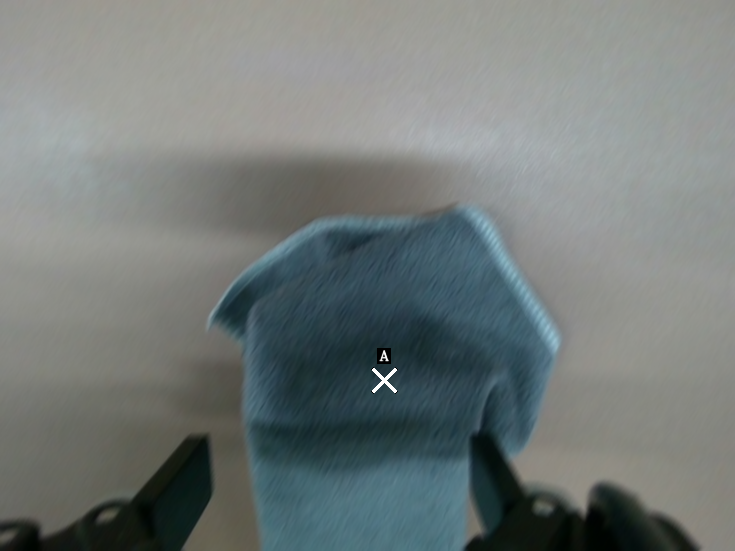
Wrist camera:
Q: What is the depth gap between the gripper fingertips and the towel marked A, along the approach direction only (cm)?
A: 0.8 cm.
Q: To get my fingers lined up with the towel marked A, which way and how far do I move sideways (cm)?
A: 1.6 cm to the right.
